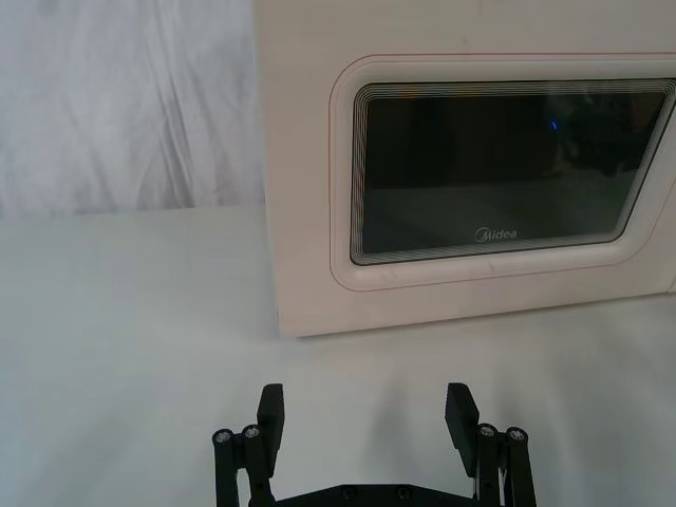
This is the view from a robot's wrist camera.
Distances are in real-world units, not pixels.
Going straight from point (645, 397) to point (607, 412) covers 36 millimeters.
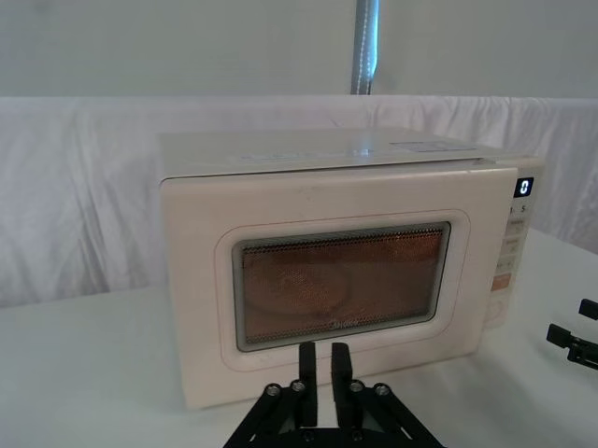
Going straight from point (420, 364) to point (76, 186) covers 588 millimeters.
